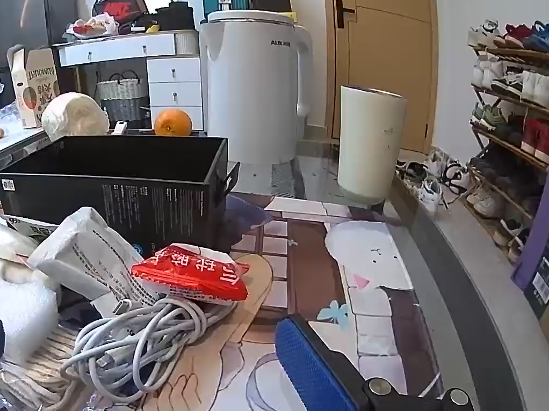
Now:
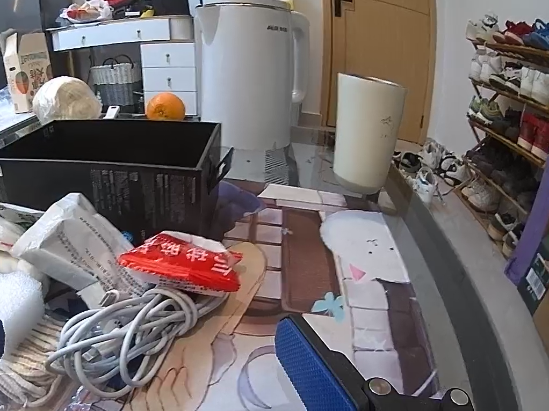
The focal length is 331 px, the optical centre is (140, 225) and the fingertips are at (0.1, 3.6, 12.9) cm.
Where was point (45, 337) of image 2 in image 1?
[60, 346]
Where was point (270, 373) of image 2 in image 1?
[276, 378]
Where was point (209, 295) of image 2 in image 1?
[218, 304]
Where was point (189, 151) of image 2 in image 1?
[197, 166]
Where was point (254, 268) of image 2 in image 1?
[261, 278]
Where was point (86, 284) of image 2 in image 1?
[100, 294]
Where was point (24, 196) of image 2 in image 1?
[36, 209]
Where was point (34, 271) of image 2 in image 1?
[49, 282]
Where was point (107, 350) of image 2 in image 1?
[120, 356]
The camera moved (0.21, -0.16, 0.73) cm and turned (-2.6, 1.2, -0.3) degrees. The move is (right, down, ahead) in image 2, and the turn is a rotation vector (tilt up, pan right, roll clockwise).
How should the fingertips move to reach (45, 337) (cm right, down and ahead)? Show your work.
Match in image 1: (60, 346)
Lens distortion: small
Without the rotation = (60, 346) rotated by (2.6, -1.2, 0.3) degrees = (53, 329)
Shift in x = 53 - 45 = 8 px, too small to triangulate
Estimated depth ≈ 15.4 cm
Right of the camera ≈ -4.7 cm
Down from the camera ≈ 5.6 cm
Offset = (right, down, depth) - fingertips = (-4.7, 5.6, 15.4) - (0.1, 3.6, 12.9) = (-4.8, 2.0, 2.5) cm
Between the fingers? no
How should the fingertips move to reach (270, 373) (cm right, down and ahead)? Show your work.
Match in image 1: (276, 378)
Lens distortion: too large to triangulate
Estimated depth ≈ 14.9 cm
Right of the camera ≈ 6.7 cm
Down from the camera ≈ 7.6 cm
Offset = (right, down, depth) - fingertips = (6.7, 7.6, 14.9) - (0.1, 3.6, 12.9) = (6.6, 4.0, 2.0) cm
Between the fingers? no
